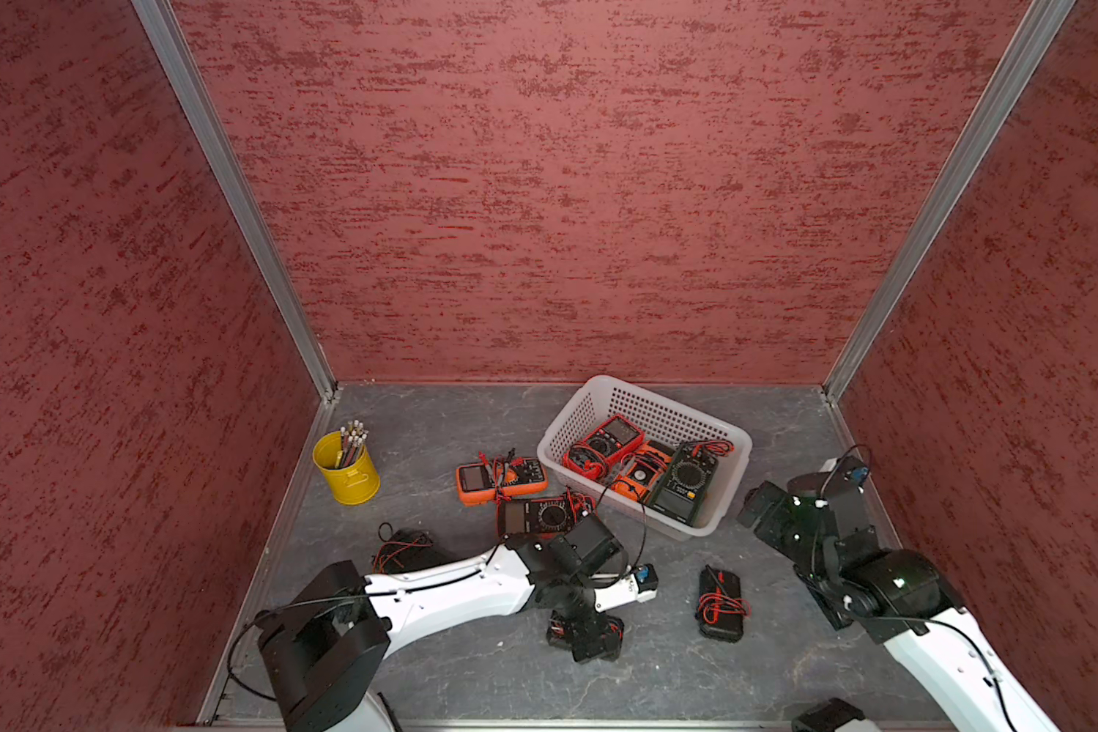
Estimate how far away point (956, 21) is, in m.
0.734
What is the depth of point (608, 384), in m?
1.097
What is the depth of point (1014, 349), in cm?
78.5
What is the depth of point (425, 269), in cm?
103.2
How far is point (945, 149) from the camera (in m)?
0.867
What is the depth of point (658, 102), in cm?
80.2
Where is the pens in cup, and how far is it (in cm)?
(354, 434), 91.2 cm
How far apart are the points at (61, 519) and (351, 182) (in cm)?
64.3
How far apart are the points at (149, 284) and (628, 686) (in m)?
0.906
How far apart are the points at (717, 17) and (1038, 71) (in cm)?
46.5
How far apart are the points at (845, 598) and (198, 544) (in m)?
0.898
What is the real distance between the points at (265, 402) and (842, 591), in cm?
100.3
